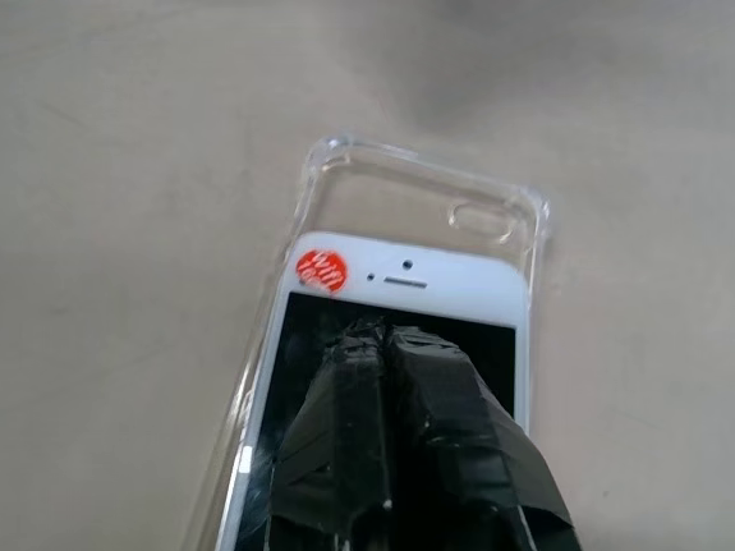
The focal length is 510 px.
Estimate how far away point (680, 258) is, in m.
0.131
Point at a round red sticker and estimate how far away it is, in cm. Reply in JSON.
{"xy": [321, 269], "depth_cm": 12.3}
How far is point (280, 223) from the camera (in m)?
0.131
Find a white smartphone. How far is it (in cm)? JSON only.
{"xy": [408, 287], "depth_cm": 12.0}
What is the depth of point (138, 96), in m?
0.142
